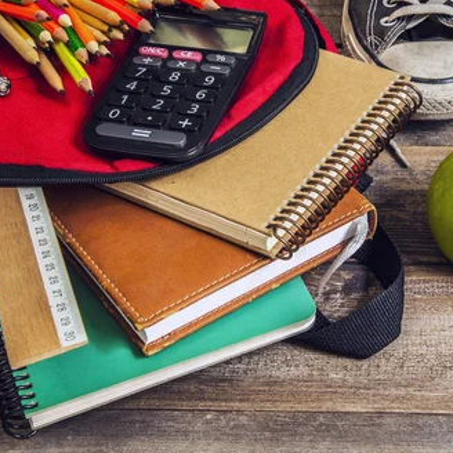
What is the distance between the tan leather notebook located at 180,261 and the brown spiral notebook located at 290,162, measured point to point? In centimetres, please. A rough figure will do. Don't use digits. eight centimetres
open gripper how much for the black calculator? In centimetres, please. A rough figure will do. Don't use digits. six centimetres
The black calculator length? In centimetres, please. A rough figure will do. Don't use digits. eleven centimetres
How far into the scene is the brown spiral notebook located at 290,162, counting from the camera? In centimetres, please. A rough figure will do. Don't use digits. seventy-five centimetres
